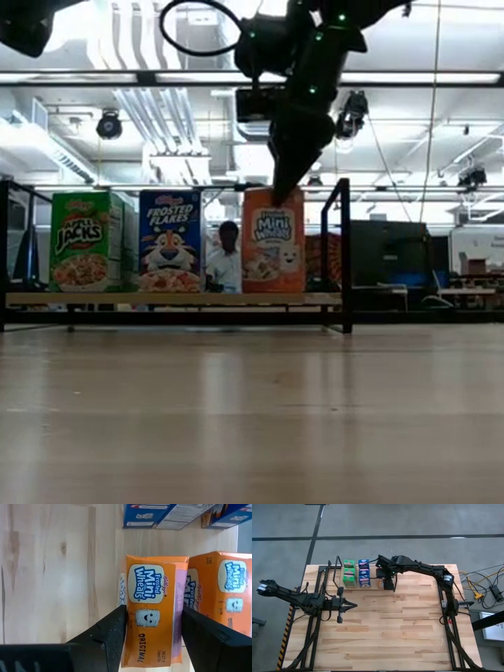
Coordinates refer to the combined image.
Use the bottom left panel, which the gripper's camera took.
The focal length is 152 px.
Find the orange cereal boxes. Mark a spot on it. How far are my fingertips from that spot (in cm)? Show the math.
Where the fingertips would meet: pixel (156, 612), depth ≈ 10.9 cm
Orange cereal boxes: pixel (154, 609), depth ≈ 9.1 cm
Forward = object depth − fingertip depth = 9.1 − 10.9 = -1.8 cm
Right of the fingertips ≈ -0.3 cm
Down from the fingertips ≈ -0.5 cm
Distance = √(forward² + right² + down²) = √((-1.8)² + (-0.3)² + (-0.5)²) = 1.9 cm
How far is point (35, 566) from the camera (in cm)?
22.6
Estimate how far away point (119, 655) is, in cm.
8.5
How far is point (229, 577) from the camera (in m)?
0.103
